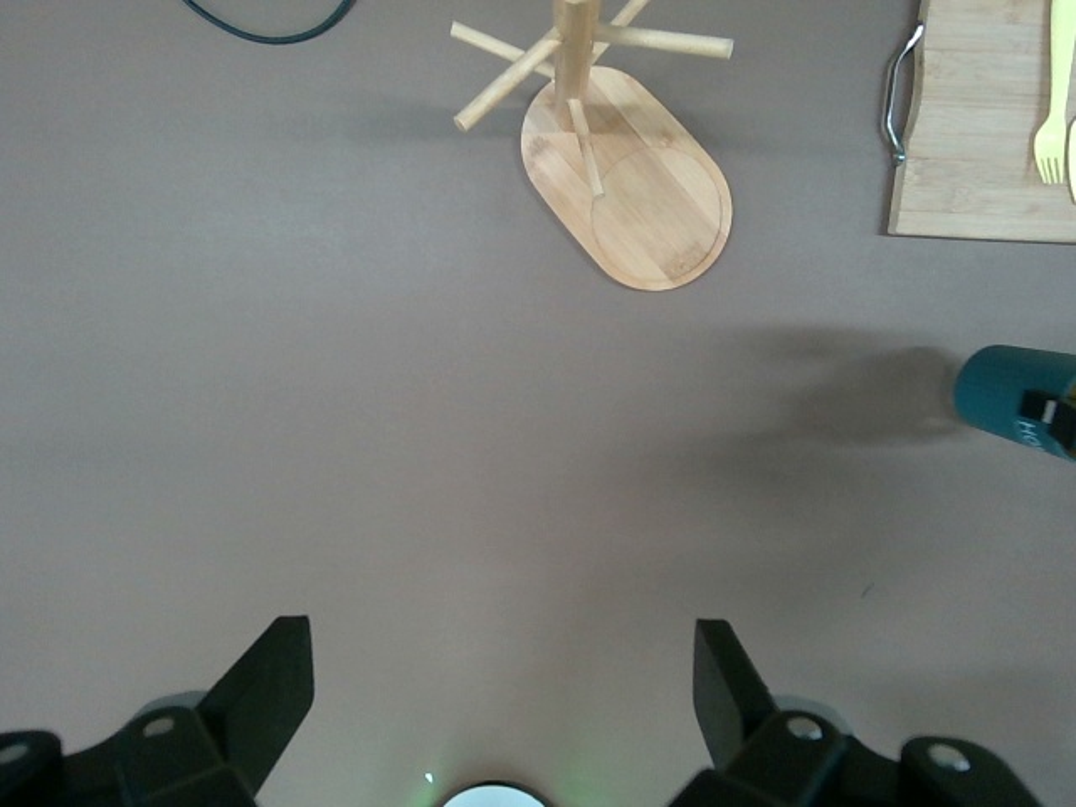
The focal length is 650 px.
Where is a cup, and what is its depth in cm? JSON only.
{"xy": [1016, 397], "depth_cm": 52.7}
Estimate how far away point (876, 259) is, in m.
0.611
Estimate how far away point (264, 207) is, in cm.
60.8
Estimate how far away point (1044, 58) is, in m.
0.560
